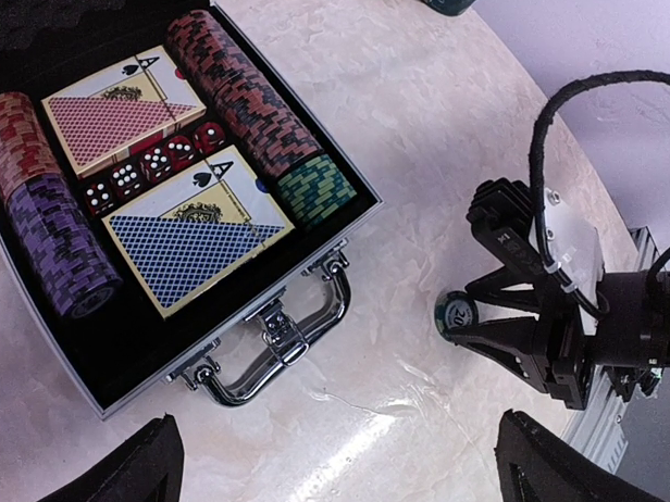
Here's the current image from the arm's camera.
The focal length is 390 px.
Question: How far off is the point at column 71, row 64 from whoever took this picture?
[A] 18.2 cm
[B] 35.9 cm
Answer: A

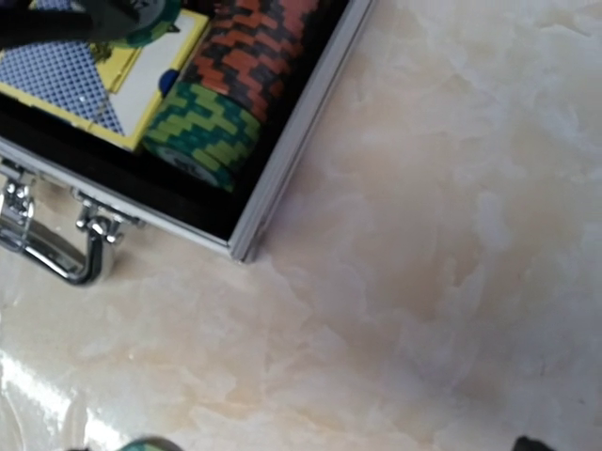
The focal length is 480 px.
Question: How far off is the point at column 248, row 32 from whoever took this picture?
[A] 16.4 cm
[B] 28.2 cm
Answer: A

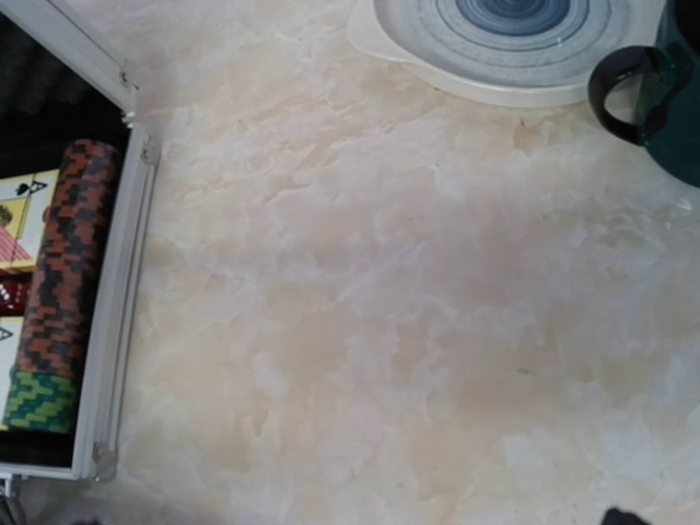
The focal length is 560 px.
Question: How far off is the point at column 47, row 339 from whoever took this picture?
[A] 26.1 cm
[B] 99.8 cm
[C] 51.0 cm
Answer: A

